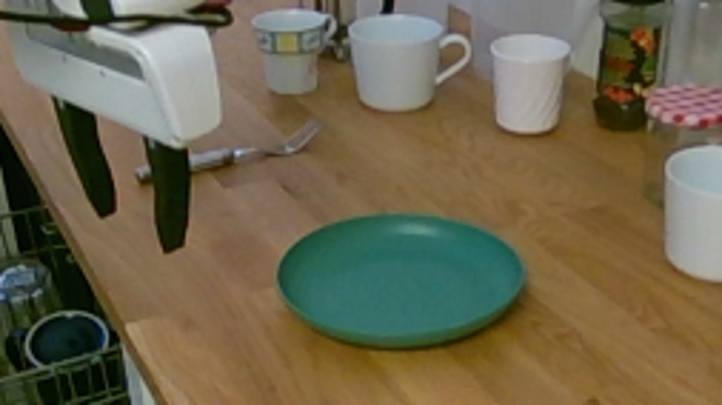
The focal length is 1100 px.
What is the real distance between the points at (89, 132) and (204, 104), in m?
0.150
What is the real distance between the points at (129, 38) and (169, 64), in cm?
2.8
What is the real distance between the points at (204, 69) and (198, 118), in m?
0.030
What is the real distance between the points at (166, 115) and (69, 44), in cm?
11.2
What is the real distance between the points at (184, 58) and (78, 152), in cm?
17.7
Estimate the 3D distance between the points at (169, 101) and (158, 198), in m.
0.100
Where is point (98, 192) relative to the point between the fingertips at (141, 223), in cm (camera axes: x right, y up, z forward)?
-3.5, 2.5, 0.9
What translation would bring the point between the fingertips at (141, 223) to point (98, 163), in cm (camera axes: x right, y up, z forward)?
-3.2, 4.5, 0.0
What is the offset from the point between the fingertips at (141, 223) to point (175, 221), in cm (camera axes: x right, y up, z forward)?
3.5, -0.2, -4.3
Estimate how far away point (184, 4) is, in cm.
68.0
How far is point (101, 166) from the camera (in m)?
0.826
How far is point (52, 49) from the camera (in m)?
0.761
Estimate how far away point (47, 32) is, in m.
0.761
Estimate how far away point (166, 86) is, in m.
0.679
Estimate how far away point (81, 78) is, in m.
0.751
